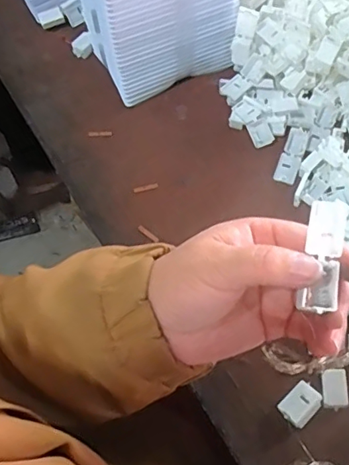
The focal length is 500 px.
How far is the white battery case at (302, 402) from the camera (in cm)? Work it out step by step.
Opposite edges: (314, 388), (285, 420)
True size ≈ 3.0 cm
Apparent size = √((314 − 285)² + (420 − 388)²) = 43 px
Depth = focal length × true size ÷ apparent size = 500 × 3.0 ÷ 43 = 34.9 cm
